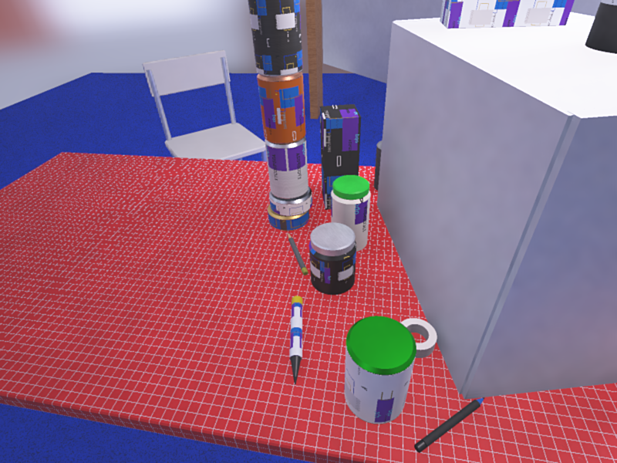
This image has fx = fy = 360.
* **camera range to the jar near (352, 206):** 60.2 centimetres
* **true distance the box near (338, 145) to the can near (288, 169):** 11.8 centimetres
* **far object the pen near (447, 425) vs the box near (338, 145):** The box
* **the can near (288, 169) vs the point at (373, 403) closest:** The point at (373, 403)
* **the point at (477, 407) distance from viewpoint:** 42.9 centimetres
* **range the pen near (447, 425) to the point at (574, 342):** 16.3 centimetres
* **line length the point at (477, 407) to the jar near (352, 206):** 32.8 centimetres
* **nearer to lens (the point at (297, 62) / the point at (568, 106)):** The point at (568, 106)
